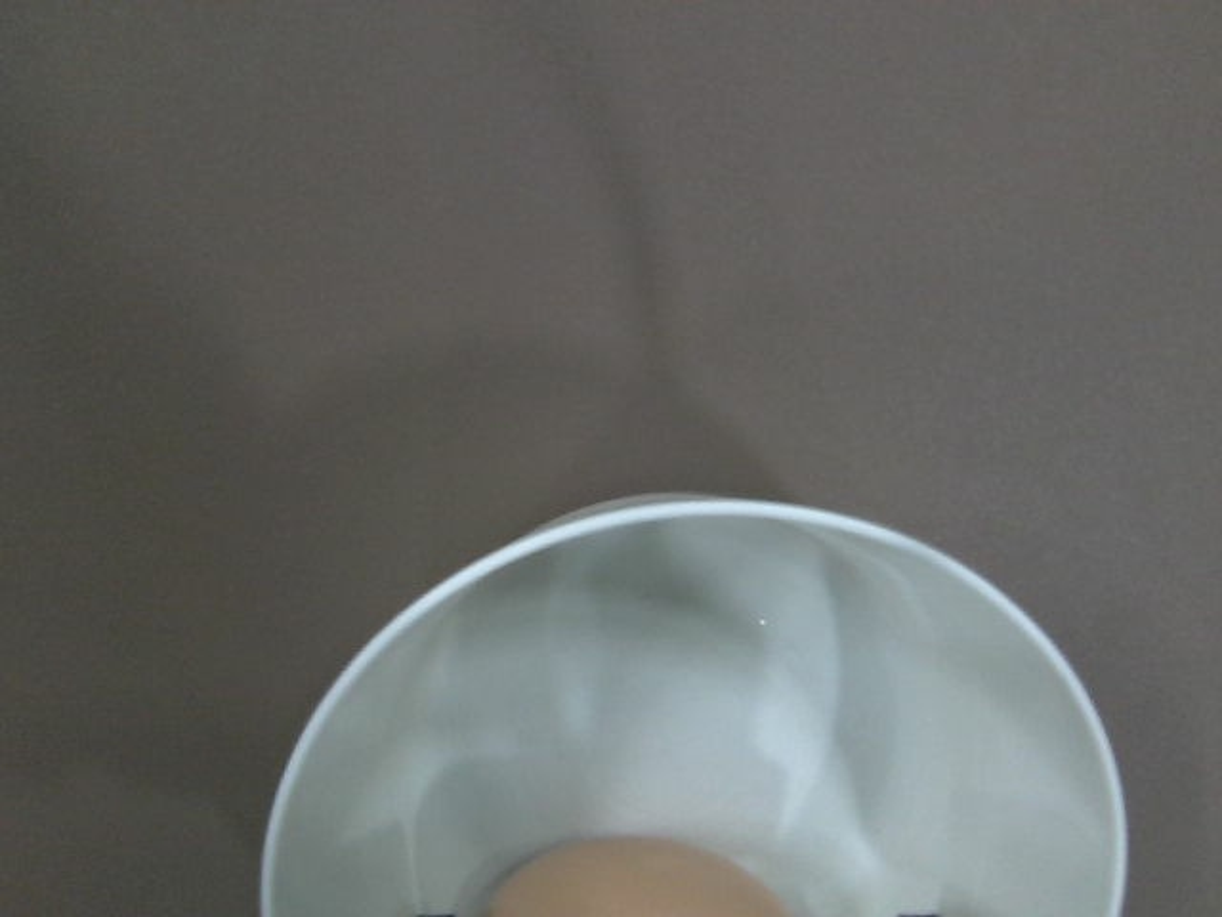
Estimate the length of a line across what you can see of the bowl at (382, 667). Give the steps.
True span ~ 12.0 cm
Edge pixels: (317, 706), (1093, 706)
Apparent span = 1093 - 317 = 776 px
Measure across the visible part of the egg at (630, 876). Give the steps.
True span ~ 4.2 cm
Edge pixels: (508, 876), (751, 876)
Apparent span = 751 - 508 = 243 px
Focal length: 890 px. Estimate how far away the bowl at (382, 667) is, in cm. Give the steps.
Distance from the camera = focal length * true span / apparent span = 890 * 12.0 / 776 = 13.8 cm
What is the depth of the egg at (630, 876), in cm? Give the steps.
Distance from the camera = focal length * true span / apparent span = 890 * 4.2 / 243 = 15.4 cm
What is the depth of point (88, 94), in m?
0.137
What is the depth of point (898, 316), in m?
0.151
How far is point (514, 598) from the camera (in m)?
0.156
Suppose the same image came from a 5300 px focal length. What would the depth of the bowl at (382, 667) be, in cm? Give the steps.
Distance from the camera = focal length * true span / apparent span = 5300 * 12.0 / 776 = 82.0 cm
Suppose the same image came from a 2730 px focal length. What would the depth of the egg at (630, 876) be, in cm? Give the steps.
Distance from the camera = focal length * true span / apparent span = 2730 * 4.2 / 243 = 47.2 cm
